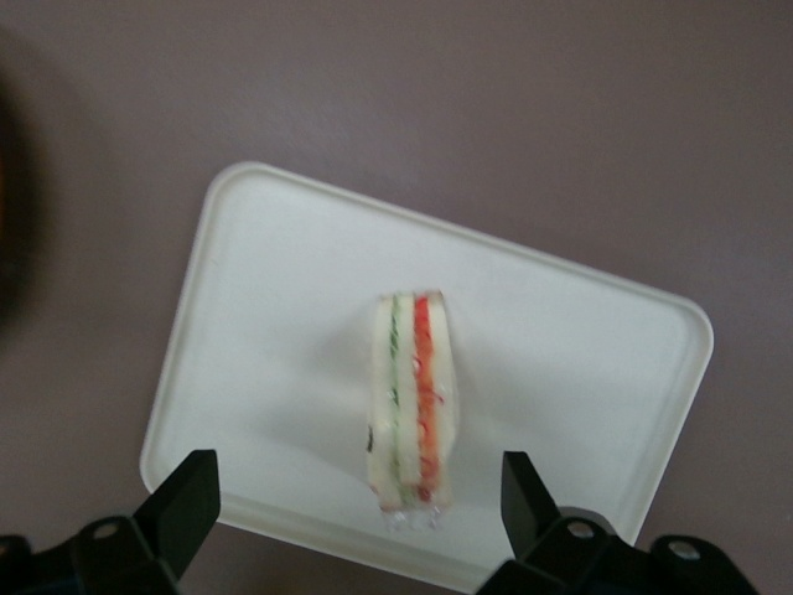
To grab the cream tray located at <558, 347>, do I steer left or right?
right
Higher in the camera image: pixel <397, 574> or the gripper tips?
the gripper tips
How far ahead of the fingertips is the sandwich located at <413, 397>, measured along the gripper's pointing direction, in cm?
13.1
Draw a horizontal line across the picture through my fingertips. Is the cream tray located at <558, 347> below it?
no
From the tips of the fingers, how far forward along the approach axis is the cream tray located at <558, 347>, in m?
0.194
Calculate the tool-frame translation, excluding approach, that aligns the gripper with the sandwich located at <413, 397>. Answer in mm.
right by 21, down by 27
